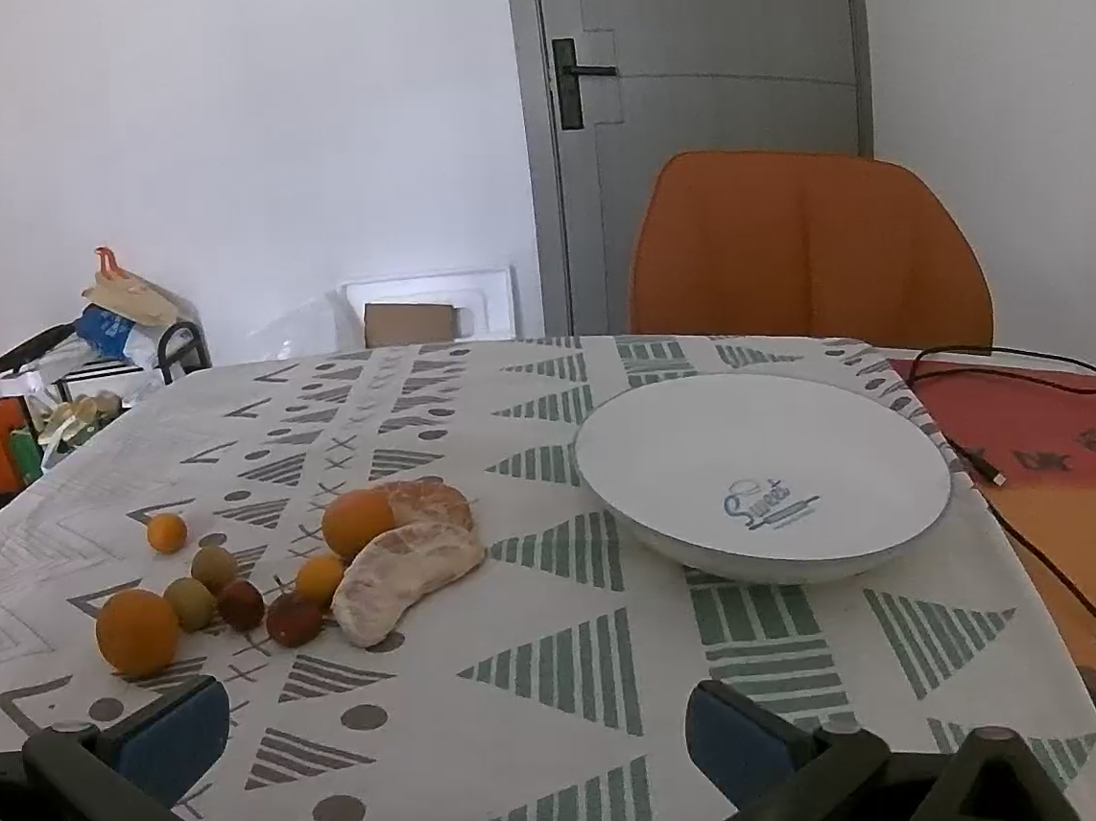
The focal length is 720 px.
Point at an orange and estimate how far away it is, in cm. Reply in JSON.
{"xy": [359, 524], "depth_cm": 37.1}
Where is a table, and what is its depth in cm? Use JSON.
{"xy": [530, 723], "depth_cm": 27.0}
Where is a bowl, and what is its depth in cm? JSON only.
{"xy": [765, 479], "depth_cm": 39.0}
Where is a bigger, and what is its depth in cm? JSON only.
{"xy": [405, 579], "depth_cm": 34.4}
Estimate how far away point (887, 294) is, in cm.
75.2
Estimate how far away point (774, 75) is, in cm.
138.8
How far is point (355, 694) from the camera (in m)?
0.295
